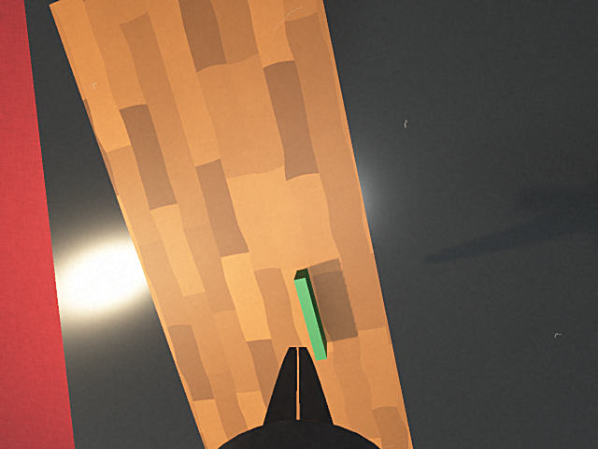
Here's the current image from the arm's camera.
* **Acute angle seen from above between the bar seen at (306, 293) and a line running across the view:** 75 deg
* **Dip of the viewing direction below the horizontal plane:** 78 deg
